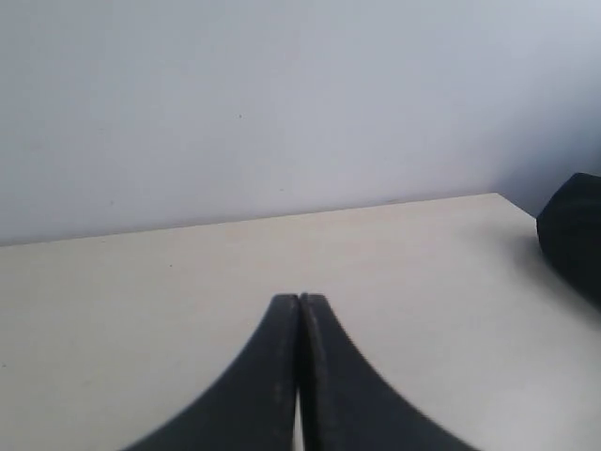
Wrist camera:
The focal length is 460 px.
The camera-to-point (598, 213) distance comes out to 0.67 m.
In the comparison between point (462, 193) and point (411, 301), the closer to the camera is point (411, 301).
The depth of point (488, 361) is 0.56 m.
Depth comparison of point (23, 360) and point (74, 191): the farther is point (74, 191).
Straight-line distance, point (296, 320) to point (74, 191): 0.52 m.
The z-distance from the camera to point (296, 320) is 0.10 m.
